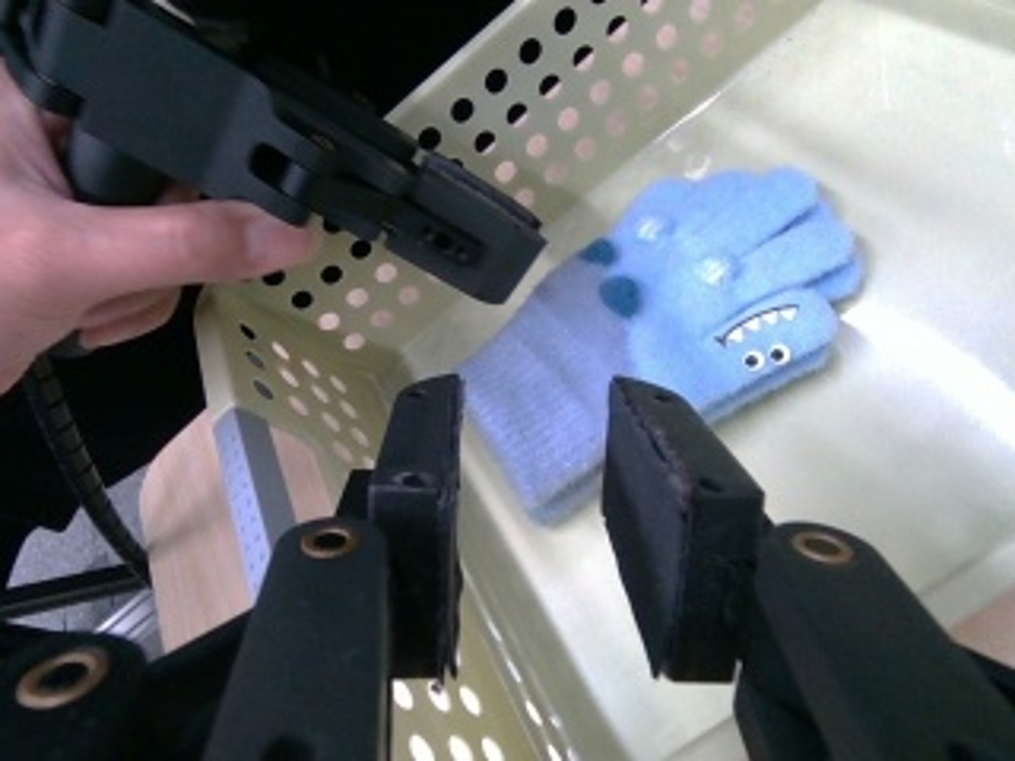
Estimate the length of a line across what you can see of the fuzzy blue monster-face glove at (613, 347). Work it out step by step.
True size: about 12.9 cm
Opposite edges: (480, 427), (834, 216)
Apparent size = sqrt((834 - 480)^2 + (427 - 216)^2) = 412 px
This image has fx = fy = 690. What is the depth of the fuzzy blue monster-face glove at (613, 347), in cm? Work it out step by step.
Depth = focal length * true size / apparent size = 690 * 12.9 / 412 = 21.6 cm
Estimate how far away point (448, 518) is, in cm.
7.6
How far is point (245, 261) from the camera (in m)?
0.170
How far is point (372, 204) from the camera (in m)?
0.169
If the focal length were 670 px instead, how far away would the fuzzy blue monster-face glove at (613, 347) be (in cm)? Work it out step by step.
Depth = focal length * true size / apparent size = 670 * 12.9 / 412 = 21.0 cm
